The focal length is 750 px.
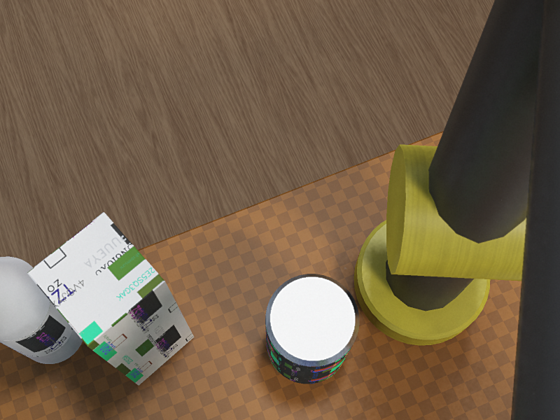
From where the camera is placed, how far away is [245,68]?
1.655 m

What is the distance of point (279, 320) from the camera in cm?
58.5

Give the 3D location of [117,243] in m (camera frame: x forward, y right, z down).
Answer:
(0.512, -0.111, 0.023)

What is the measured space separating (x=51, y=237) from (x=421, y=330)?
1.039 metres

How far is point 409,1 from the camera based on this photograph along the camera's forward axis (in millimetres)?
1721

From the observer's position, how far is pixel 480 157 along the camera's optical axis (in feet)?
1.348

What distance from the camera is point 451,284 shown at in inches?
22.83

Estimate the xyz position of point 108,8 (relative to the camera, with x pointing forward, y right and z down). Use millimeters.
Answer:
(1707, -389, -458)

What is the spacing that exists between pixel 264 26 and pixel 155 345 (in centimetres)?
120.4

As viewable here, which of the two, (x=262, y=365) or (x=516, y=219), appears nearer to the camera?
(x=516, y=219)

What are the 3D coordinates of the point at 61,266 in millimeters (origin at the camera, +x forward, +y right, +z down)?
(506, -148, 38)

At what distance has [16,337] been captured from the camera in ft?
1.859

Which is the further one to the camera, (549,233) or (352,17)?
(352,17)

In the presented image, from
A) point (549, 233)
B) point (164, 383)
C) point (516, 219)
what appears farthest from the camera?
point (164, 383)

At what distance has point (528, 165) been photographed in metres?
0.399

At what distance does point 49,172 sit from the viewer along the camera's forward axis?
1.565 metres

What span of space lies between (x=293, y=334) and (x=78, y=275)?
173 millimetres

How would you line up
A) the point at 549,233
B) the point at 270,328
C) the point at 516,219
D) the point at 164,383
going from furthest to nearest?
the point at 164,383
the point at 270,328
the point at 516,219
the point at 549,233

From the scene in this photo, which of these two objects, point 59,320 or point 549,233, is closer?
point 549,233

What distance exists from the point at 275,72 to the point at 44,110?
0.506 meters

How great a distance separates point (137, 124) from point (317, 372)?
1097 millimetres

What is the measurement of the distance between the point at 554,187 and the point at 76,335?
1.669ft

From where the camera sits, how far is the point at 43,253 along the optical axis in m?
1.504
